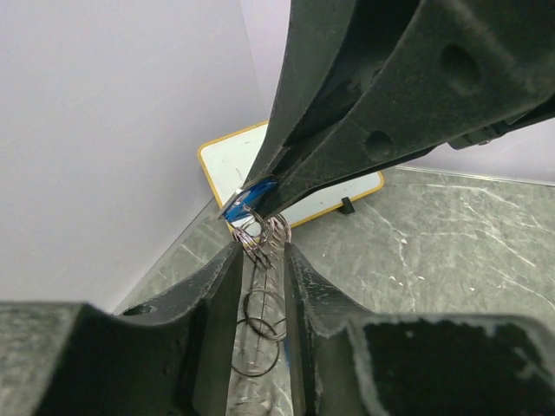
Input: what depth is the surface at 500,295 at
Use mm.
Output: about 455 mm
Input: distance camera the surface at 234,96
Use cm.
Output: about 75.1 cm
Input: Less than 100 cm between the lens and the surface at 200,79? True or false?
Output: true
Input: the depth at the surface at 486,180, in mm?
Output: about 625 mm
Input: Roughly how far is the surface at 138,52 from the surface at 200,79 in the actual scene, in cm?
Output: about 14.4 cm
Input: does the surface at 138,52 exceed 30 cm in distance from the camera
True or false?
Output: true
